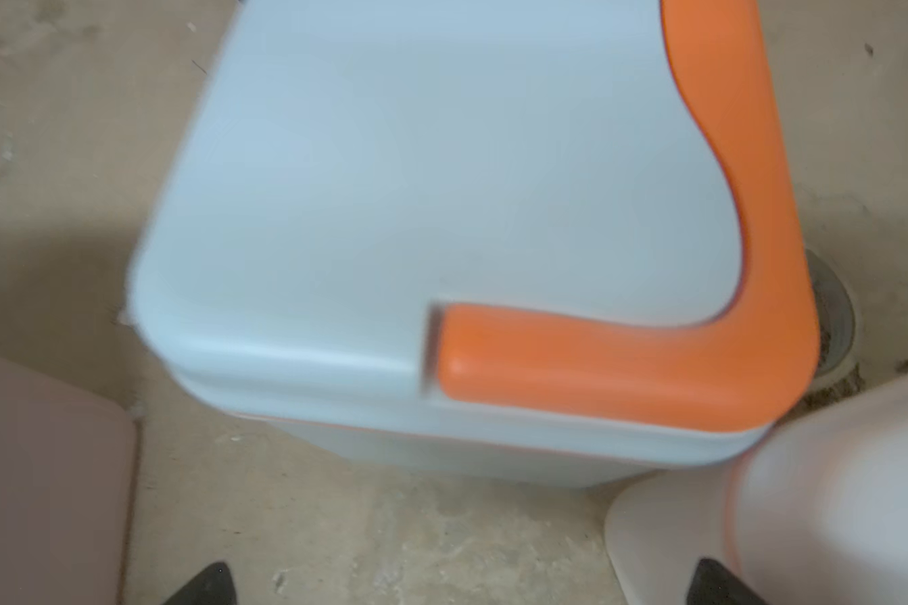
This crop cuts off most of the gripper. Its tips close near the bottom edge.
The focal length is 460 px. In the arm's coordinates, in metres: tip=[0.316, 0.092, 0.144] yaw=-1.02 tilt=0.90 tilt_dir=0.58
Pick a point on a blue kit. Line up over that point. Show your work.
Blue kit: at (445, 170)
Going straight down, the gripper lands at: (468, 569)
Offset right in the picture ≈ -0.004 m
Offset up in the picture ≈ 0.081 m
Picture right, in the arm's axes = (cos(yaw), sin(yaw)) = (cos(-1.02), sin(-1.02)) = (0.523, -0.852)
Picture up, in the arm's axes = (-sin(yaw), cos(yaw)) = (0.852, 0.523)
Move = offset right · picture right + offset up · picture up = -0.004 · (0.523, -0.852) + 0.081 · (0.852, 0.523) = (0.067, 0.046) m
Goal = tip + move = (0.316, 0.092) + (0.067, 0.046) = (0.383, 0.138) m
Length of the move = √(0.067² + 0.046²) = 0.081 m
Lined up to begin with (within 0.02 m)? 0.081 ≥ 0.02, so no
